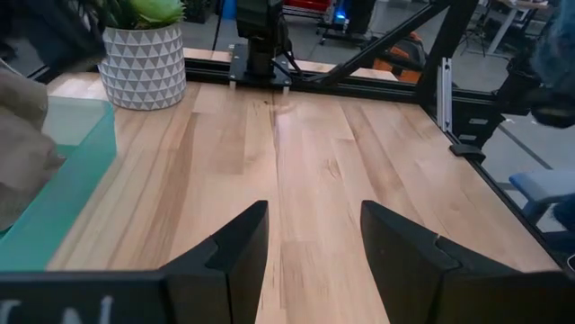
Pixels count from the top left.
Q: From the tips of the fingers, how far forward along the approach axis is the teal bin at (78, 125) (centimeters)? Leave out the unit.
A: 26
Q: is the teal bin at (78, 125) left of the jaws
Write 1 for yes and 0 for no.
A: 1
